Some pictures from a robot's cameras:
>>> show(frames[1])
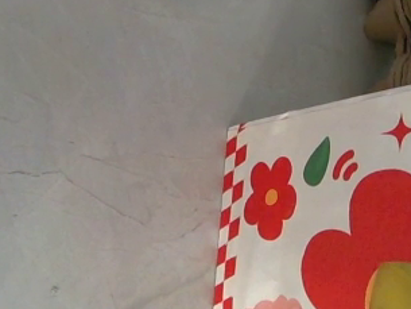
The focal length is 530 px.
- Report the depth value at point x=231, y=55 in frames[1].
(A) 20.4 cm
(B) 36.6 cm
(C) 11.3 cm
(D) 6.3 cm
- (B) 36.6 cm
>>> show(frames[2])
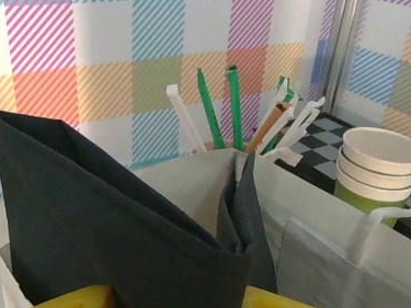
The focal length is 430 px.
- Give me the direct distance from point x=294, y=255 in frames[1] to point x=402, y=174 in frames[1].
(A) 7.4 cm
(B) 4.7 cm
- (A) 7.4 cm
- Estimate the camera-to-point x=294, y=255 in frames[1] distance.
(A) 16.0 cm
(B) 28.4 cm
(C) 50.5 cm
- (B) 28.4 cm
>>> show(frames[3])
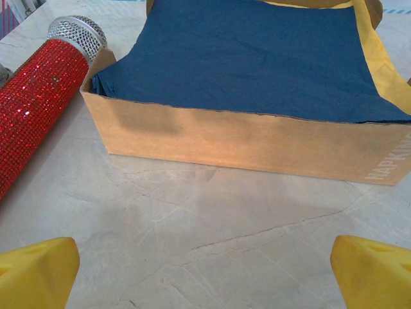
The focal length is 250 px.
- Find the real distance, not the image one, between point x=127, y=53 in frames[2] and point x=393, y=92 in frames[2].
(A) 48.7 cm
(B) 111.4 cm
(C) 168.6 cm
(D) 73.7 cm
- (A) 48.7 cm
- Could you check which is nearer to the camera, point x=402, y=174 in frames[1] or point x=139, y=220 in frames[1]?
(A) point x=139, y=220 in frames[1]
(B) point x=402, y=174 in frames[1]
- (B) point x=402, y=174 in frames[1]
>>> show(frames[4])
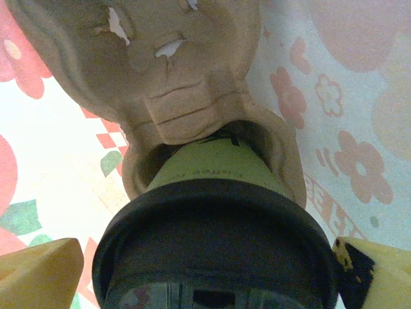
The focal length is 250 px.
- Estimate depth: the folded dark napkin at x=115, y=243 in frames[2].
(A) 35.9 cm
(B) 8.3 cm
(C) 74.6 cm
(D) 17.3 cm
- (B) 8.3 cm
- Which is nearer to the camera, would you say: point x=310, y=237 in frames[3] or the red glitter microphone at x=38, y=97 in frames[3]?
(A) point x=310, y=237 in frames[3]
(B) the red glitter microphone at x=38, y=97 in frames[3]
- (A) point x=310, y=237 in frames[3]
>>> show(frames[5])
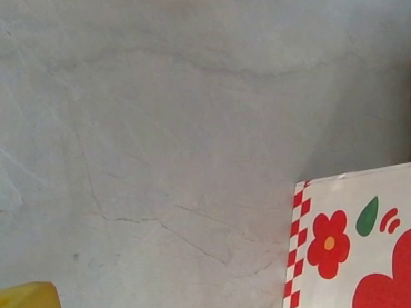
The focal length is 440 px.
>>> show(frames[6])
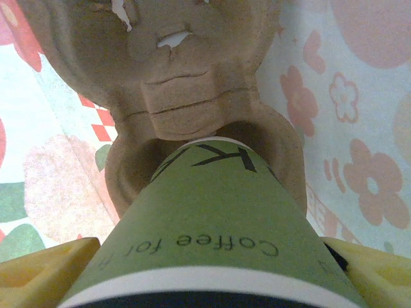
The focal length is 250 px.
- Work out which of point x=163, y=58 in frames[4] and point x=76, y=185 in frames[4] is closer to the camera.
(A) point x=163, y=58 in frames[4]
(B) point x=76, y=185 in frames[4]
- (A) point x=163, y=58 in frames[4]
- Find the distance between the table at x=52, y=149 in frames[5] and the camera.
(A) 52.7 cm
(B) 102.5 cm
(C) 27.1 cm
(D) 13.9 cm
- (C) 27.1 cm
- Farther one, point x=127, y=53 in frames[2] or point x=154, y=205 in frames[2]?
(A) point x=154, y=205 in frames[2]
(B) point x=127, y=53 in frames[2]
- (B) point x=127, y=53 in frames[2]
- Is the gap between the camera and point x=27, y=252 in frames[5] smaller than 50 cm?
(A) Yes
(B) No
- (A) Yes
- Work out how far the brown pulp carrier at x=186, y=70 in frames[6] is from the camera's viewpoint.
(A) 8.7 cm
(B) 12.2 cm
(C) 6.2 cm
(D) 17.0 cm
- (B) 12.2 cm
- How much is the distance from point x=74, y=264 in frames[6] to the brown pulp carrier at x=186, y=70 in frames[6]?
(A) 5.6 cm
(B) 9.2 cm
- (B) 9.2 cm
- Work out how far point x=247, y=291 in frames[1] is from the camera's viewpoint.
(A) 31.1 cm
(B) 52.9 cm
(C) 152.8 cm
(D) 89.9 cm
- (A) 31.1 cm
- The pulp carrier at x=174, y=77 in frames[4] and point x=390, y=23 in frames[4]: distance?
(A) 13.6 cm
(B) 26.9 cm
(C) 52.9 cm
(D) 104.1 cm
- (A) 13.6 cm
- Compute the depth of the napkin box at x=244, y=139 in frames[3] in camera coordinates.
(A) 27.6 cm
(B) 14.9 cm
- (B) 14.9 cm
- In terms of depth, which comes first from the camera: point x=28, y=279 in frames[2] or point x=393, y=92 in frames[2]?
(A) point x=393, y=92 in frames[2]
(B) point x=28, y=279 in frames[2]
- (B) point x=28, y=279 in frames[2]
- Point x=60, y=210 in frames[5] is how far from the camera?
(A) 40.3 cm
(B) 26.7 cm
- (B) 26.7 cm
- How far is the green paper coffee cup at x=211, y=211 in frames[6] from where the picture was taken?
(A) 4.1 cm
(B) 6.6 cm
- (B) 6.6 cm
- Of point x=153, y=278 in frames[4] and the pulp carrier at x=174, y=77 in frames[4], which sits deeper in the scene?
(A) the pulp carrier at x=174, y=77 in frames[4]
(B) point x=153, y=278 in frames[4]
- (A) the pulp carrier at x=174, y=77 in frames[4]
